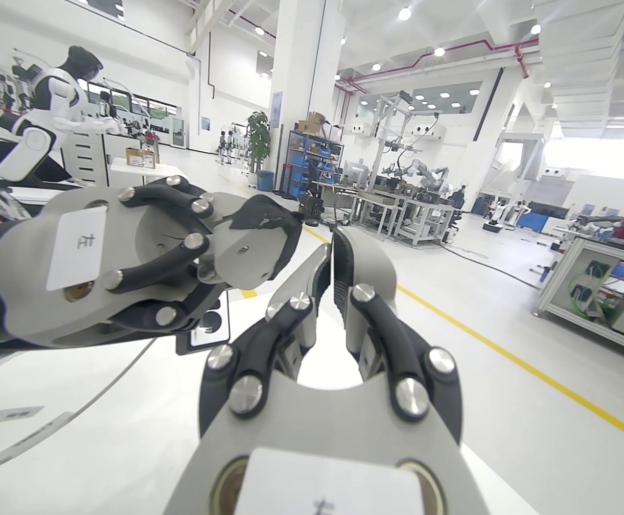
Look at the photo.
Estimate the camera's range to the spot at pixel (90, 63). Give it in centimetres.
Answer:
185.0 cm or so.
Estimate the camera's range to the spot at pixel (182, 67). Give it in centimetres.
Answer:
633.0 cm or so.
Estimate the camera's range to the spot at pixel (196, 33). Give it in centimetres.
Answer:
607.5 cm or so.
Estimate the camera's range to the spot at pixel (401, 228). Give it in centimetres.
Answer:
405.3 cm or so.
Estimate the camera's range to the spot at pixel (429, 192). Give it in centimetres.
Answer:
374.2 cm or so.
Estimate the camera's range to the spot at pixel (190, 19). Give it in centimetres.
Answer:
608.1 cm or so.
